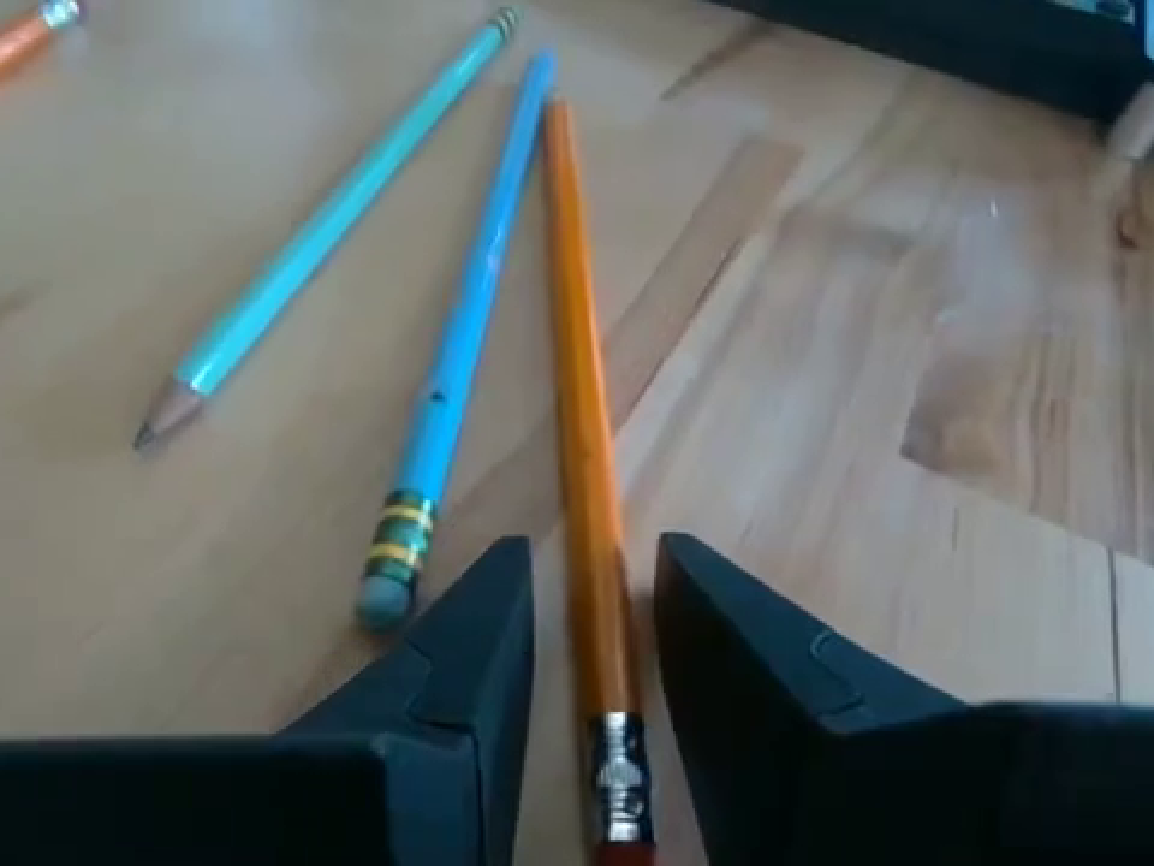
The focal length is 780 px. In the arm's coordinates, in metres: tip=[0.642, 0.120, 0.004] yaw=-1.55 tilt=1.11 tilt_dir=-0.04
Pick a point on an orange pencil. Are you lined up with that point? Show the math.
Orange pencil: at (573, 410)
Where the gripper would land if lowered straight down: (589, 567)
Offset right in the image ≈ -0.001 m
Offset up in the image ≈ 0.029 m
Image right, in the arm's axes = (cos(yaw), sin(yaw)) = (cos(-1.55), sin(-1.55)) = (0.021, -1.000)
Image up, in the arm's axes = (-sin(yaw), cos(yaw)) = (1.000, 0.021)
Move = offset right × image right + offset up × image up = -0.001 × (0.021, -1.000) + 0.029 × (1.000, 0.021) = (0.029, 0.002) m
New position = tip + move = (0.642, 0.120) + (0.029, 0.002) = (0.671, 0.122) m
Distance to move = √(0.029² + 0.002²) = 0.029 m
Lined up (within 0.02 m)? 0.029 ≥ 0.02, so no
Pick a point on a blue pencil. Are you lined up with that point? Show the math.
Blue pencil: at (467, 313)
Where the gripper would land if lowered straight down: (589, 567)
Offset right in the image ≈ -0.020 m
Offset up in the image ≈ 0.052 m
Image right, in the arm's axes = (cos(yaw), sin(yaw)) = (cos(-1.55), sin(-1.55)) = (0.021, -1.000)
Image up, in the arm's axes = (-sin(yaw), cos(yaw)) = (1.000, 0.021)
Move = offset right × image right + offset up × image up = -0.020 × (0.021, -1.000) + 0.052 × (1.000, 0.021) = (0.052, 0.021) m
New position = tip + move = (0.642, 0.120) + (0.052, 0.021) = (0.694, 0.141) m
Distance to move = √(0.052² + 0.021²) = 0.056 m
Lined up (within 0.02 m)? 0.056 ≥ 0.02, so no
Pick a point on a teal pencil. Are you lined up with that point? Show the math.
Teal pencil: at (332, 229)
Where the gripper would land if lowered straight down: (589, 567)
Offset right in the image ≈ -0.047 m
Offset up in the image ≈ 0.075 m
Image right, in the arm's axes = (cos(yaw), sin(yaw)) = (cos(-1.55), sin(-1.55)) = (0.021, -1.000)
Image up, in the arm's axes = (-sin(yaw), cos(yaw)) = (1.000, 0.021)
Move = offset right × image right + offset up × image up = -0.047 × (0.021, -1.000) + 0.075 × (1.000, 0.021) = (0.074, 0.049) m
New position = tip + move = (0.642, 0.120) + (0.074, 0.049) = (0.716, 0.169) m
Distance to move = √(0.074² + 0.049²) = 0.089 m
Lined up (within 0.02 m)? 0.089 ≥ 0.02, so no
